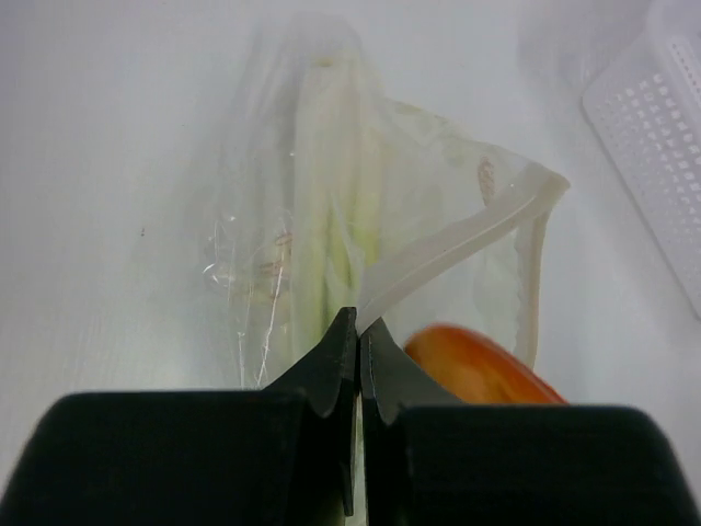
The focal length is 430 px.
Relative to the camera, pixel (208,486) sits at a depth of 1.2 inches.
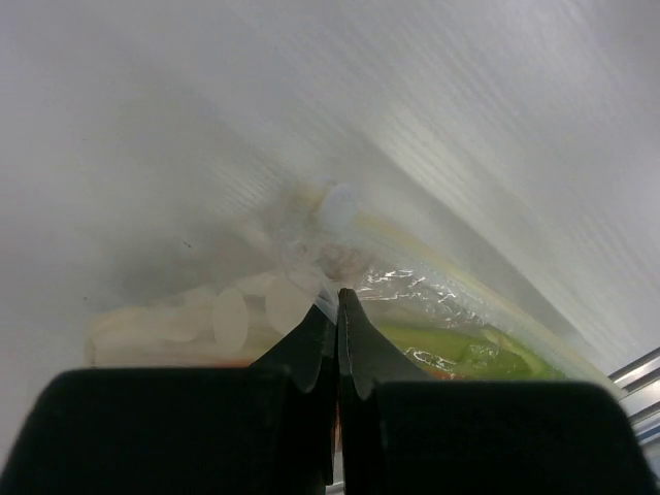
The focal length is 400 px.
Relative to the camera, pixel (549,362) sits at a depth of 10.6 inches.
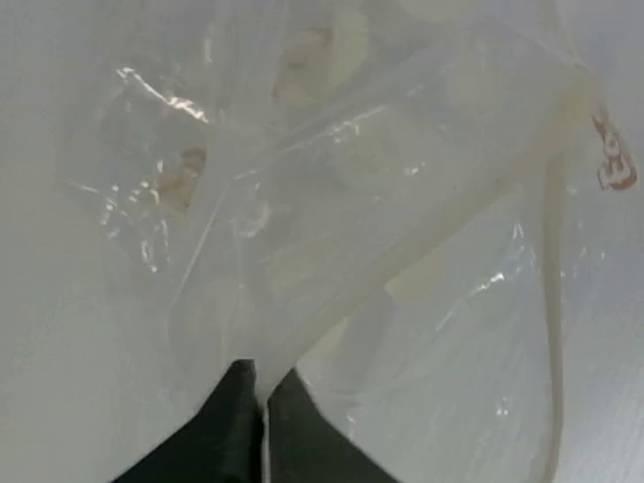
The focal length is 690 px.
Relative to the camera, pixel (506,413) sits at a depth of 10.8 inches.
